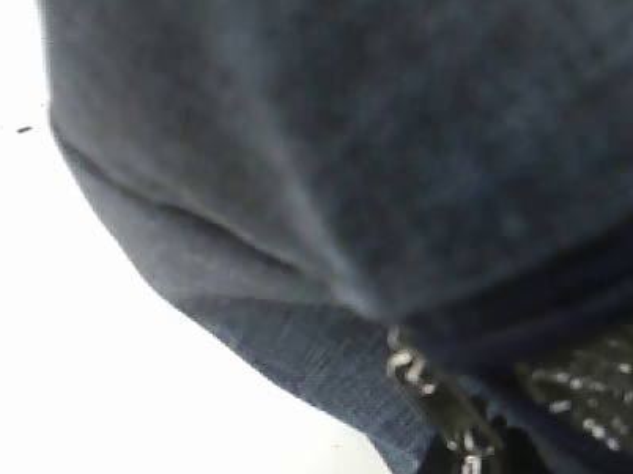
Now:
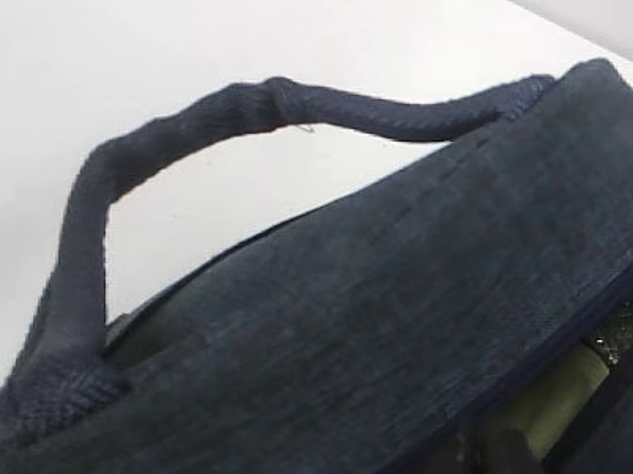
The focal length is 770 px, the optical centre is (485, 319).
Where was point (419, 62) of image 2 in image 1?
out of view
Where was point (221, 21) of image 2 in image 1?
out of view
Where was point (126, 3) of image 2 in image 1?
out of view
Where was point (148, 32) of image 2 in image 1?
out of view
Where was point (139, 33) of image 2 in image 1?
out of view
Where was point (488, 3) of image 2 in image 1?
out of view
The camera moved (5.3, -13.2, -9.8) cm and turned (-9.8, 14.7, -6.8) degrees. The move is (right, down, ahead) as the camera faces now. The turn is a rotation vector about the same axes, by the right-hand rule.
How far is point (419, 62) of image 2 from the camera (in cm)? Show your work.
Same point in image 1: out of view, so can't triangulate
Estimated depth ≈ 45.2 cm
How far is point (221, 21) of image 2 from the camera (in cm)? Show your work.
Same point in image 1: out of view, so can't triangulate
Estimated depth ≈ 45.2 cm
